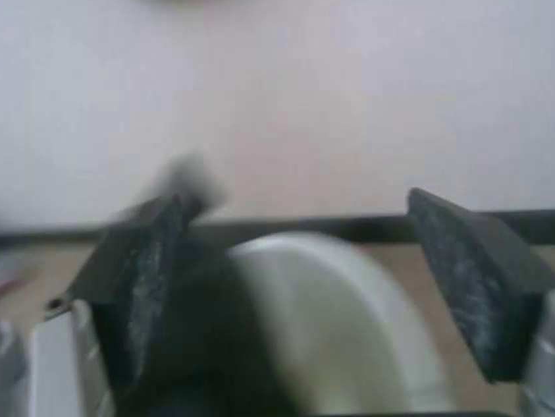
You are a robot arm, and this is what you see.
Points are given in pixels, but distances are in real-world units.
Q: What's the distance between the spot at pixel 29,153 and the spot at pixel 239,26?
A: 48.2 centimeters
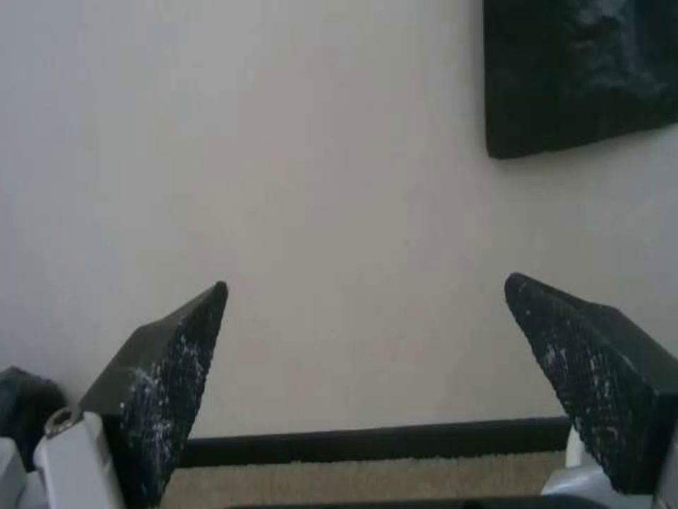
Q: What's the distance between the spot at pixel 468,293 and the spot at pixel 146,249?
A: 54.9 centimeters
